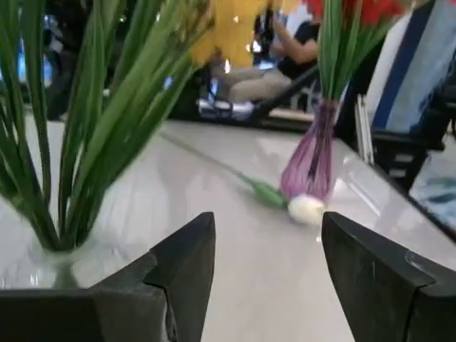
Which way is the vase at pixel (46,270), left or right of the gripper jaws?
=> left
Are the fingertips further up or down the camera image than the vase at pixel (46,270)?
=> up
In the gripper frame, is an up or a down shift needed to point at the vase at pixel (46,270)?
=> down
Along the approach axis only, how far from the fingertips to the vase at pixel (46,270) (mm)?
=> ~121 millimeters
